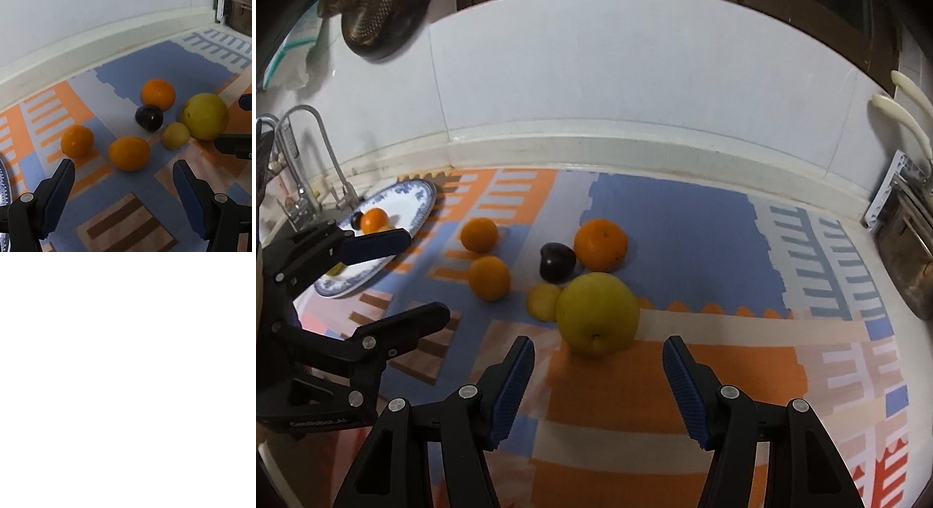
(1) The point at (56, 195): less than 60 millimetres from camera?
Solution: No
(2) The point at (213, 119): less than 280 millimetres from camera?
Solution: Yes
(3) The point at (173, 44): less than 200 millimetres from camera?
Solution: No
(4) The point at (12, 104): less than 110 millimetres from camera?
Solution: No
(5) The point at (29, 89): less than 190 millimetres from camera?
Solution: No
